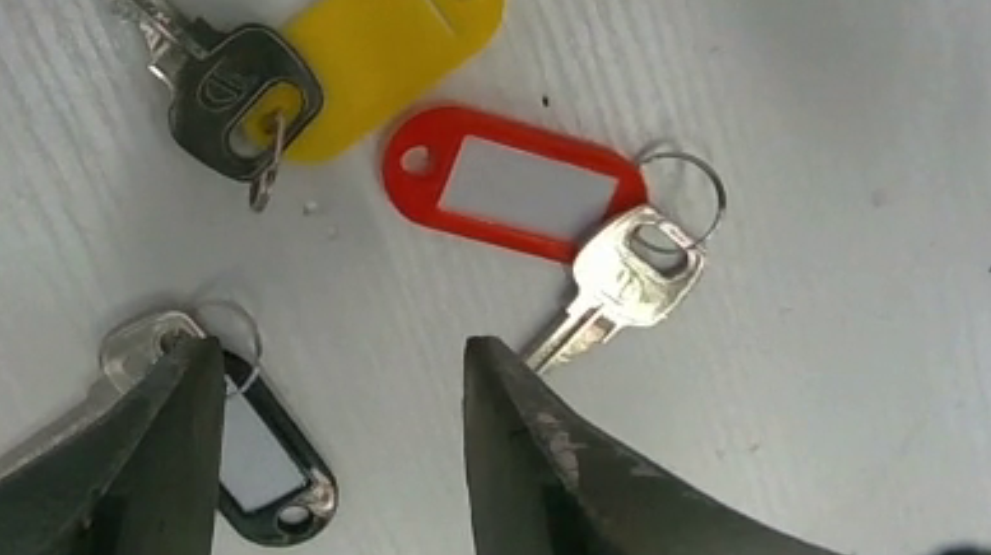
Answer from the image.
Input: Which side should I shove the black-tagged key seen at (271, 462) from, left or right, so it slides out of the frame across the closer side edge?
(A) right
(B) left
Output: A
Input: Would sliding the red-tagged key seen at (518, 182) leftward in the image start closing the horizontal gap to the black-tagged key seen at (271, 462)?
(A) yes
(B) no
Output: A
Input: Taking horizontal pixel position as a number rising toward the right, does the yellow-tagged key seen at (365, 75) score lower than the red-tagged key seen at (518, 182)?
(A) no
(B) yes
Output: B
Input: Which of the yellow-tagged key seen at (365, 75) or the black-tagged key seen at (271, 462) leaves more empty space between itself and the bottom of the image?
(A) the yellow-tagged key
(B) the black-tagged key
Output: A
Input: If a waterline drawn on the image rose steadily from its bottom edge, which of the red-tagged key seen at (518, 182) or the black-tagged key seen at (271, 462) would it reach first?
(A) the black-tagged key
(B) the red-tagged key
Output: A
